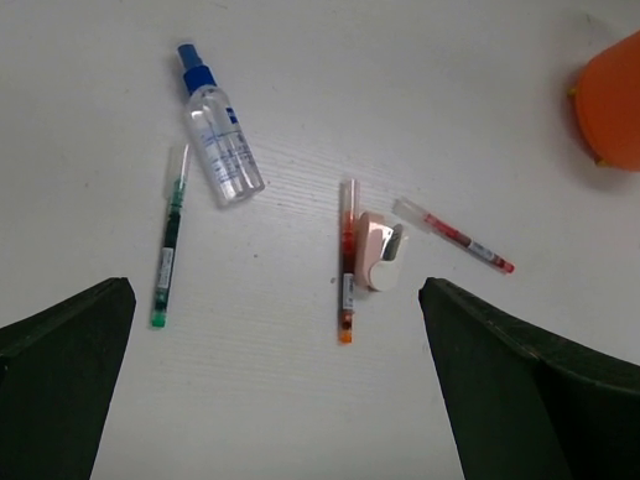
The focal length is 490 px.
In this image, the depth of the point at (116,471) is roughly 32.6 centimetres.
In this image, the depth of the orange tub @ (634,104) is roughly 48.3 centimetres.
In this image, the depth of the point at (207,155) is roughly 36.7 centimetres.
In this image, the depth of the point at (222,452) is roughly 35.6 centimetres.
In this image, the depth of the point at (412,6) is roughly 48.5 centimetres.
